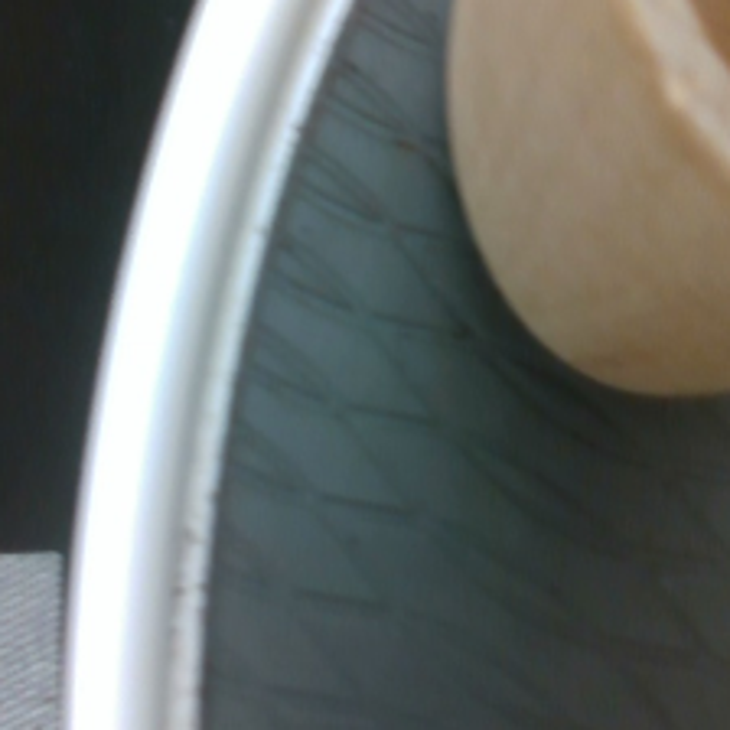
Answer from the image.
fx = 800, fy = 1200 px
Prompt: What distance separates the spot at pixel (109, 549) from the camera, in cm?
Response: Its depth is about 11.0 cm.

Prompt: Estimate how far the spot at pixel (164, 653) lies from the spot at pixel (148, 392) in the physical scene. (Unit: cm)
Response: Approximately 2.5 cm.

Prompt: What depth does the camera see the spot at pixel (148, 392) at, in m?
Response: It's 0.112 m away.

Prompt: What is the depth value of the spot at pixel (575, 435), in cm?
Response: About 12.3 cm from the camera.

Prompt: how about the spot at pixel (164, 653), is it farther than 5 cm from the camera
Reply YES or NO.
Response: YES

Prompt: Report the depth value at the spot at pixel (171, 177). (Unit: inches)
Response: That's 4.4 in.

